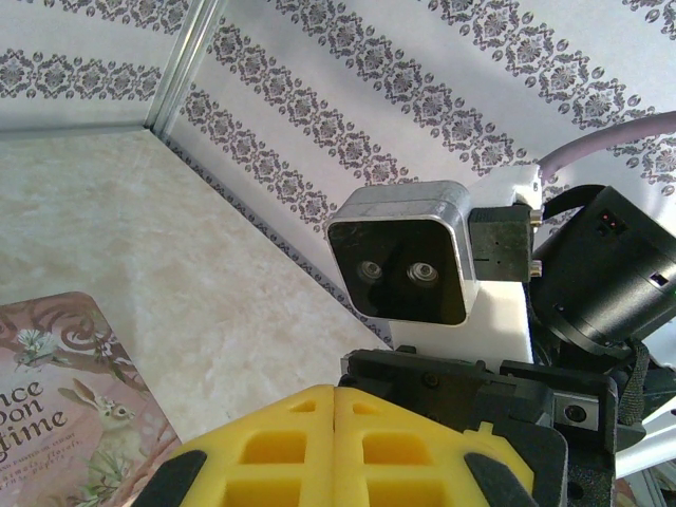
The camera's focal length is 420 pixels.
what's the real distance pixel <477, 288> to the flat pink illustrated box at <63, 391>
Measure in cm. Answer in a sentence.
The straight-line distance between pixel <477, 288> and the flat pink illustrated box at <63, 391> is 30.8 centimeters.
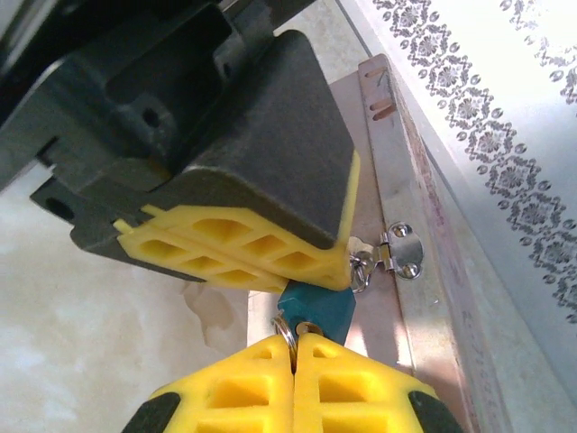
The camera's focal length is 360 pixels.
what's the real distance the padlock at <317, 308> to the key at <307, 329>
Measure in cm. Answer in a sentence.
The straight-line distance between the padlock at <317, 308> and the key at <307, 329> is 0.6 centimeters.
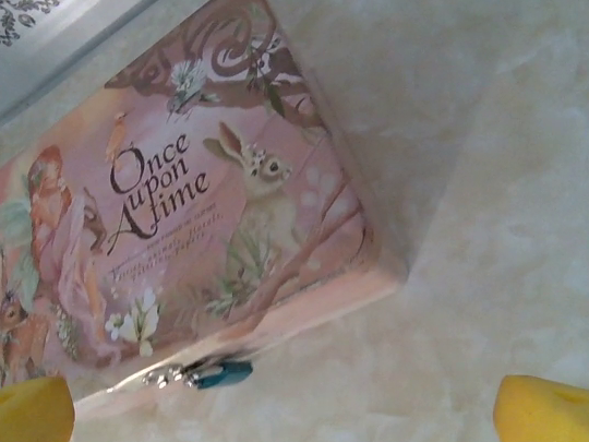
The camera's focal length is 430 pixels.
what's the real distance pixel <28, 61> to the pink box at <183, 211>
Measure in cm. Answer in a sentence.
The straight-line distance between pixel <28, 61> and the pink box at <183, 211> is 37.9 centimeters.
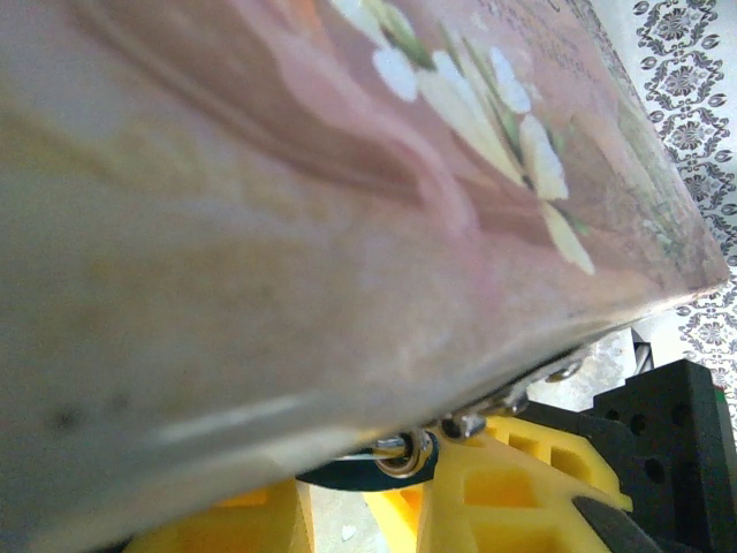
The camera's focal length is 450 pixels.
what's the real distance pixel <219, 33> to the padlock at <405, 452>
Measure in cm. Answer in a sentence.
The straight-line distance between pixel <219, 33> and the padlock at <405, 452> is 7.0 centimeters.
